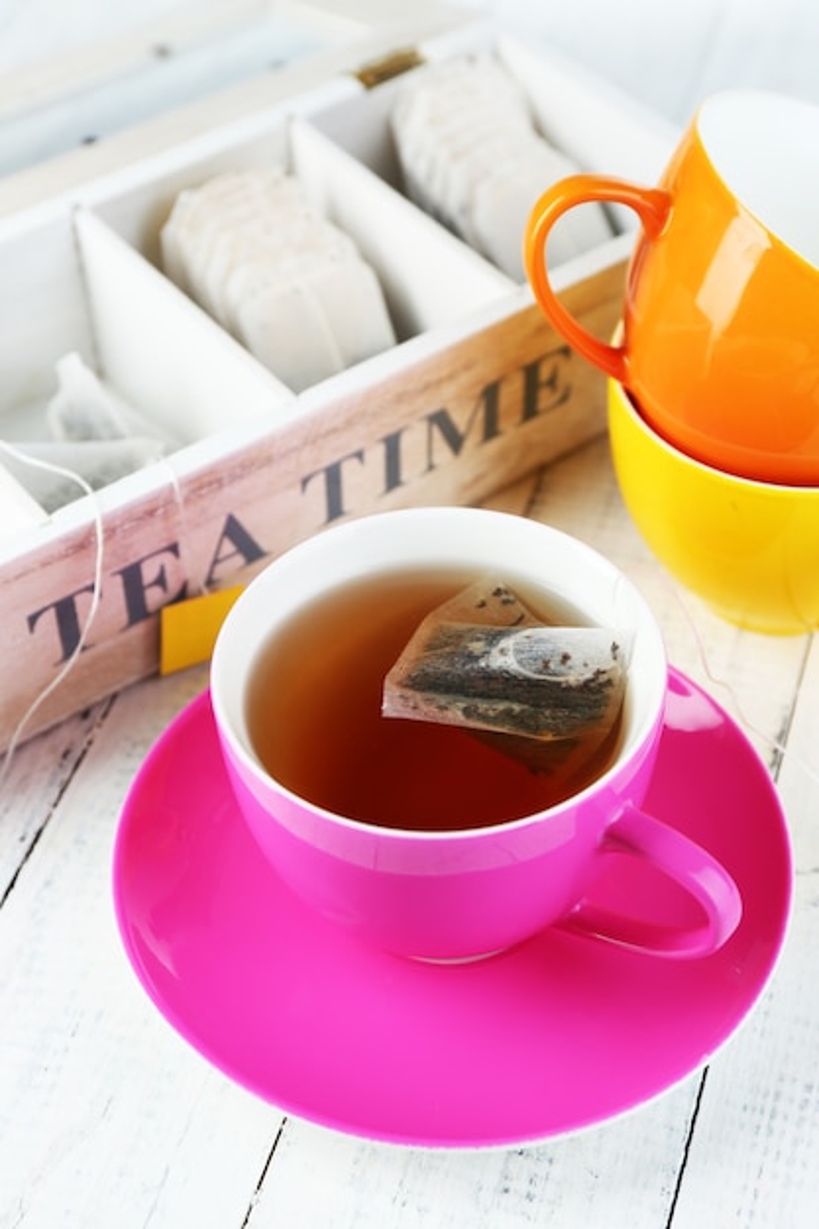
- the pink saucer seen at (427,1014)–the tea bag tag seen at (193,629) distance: 136 millimetres
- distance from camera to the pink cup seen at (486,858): 465 millimetres
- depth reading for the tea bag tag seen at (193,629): 595 millimetres
